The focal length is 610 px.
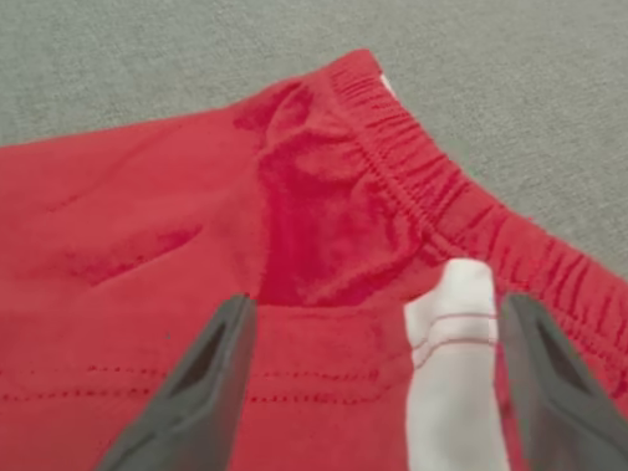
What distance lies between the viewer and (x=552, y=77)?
26.5 cm

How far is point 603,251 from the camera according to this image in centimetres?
20.3

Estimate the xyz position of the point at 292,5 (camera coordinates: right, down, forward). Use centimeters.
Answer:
(-0.8, -10.0, 27.3)

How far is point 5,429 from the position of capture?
0.138 metres

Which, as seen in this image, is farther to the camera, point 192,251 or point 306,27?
point 306,27

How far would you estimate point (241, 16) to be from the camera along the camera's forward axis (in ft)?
0.858

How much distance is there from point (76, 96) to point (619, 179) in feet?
0.665

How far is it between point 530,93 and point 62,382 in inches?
8.31

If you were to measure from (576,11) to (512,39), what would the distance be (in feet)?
0.193

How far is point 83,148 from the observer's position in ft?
0.631

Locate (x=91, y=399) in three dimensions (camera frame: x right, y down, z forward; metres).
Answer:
(-0.053, 0.039, 0.143)

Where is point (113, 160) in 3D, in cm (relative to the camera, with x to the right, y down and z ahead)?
(-6.1, -2.2, 19.2)

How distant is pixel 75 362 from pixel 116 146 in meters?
0.074

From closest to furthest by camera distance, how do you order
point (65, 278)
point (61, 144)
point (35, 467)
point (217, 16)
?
point (35, 467) → point (65, 278) → point (61, 144) → point (217, 16)

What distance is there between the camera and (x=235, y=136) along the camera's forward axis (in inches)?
8.00

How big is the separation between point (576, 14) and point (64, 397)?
30.1cm

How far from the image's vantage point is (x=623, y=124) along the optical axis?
9.95 inches

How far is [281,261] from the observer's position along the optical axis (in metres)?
0.169

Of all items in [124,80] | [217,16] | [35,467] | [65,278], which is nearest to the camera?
[35,467]

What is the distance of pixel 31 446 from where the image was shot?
5.36 inches

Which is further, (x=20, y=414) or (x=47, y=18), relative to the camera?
(x=47, y=18)

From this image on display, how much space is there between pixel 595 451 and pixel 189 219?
0.135 meters
